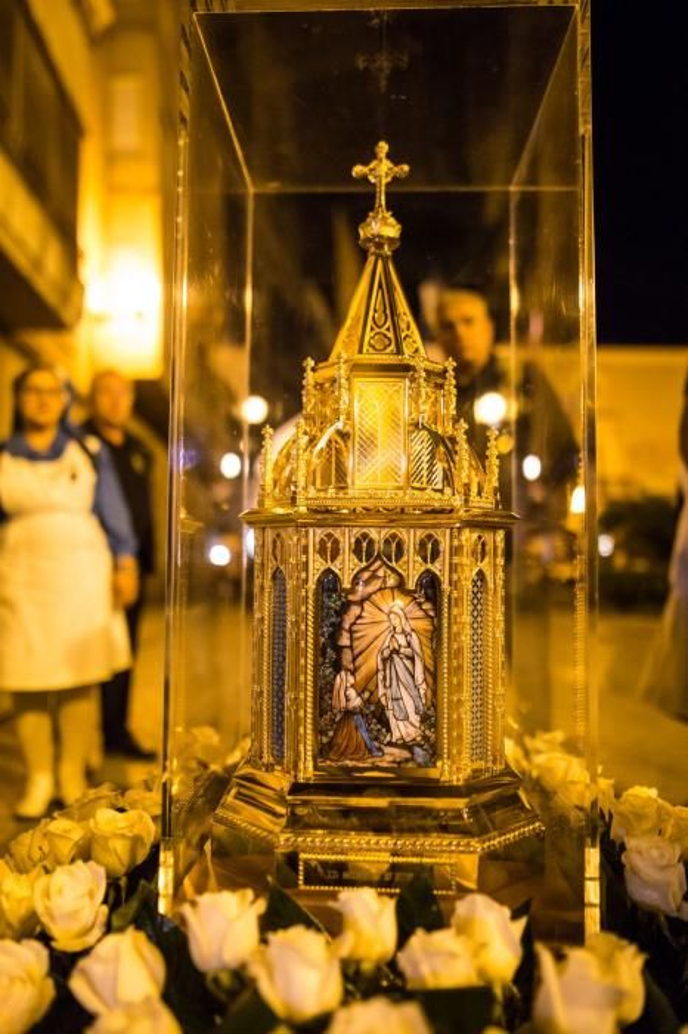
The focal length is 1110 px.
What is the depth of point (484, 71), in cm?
129.7
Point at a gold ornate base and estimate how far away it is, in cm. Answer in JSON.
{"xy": [375, 832], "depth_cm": 106.7}
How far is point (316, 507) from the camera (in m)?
1.096
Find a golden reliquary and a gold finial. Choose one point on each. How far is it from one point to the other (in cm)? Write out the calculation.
Golden reliquary: pixel (378, 621), depth ≈ 110.6 cm
Gold finial: pixel (380, 217), depth ≈ 118.7 cm
Gap in the image plane ≈ 42.2 cm
Depth gap = 118.7 − 110.6 = 8.1 cm
Total distance = √(gap in the image plane² + depth gap²) = √(42.2² + 8.1²) = 43.0 cm
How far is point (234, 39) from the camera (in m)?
1.239
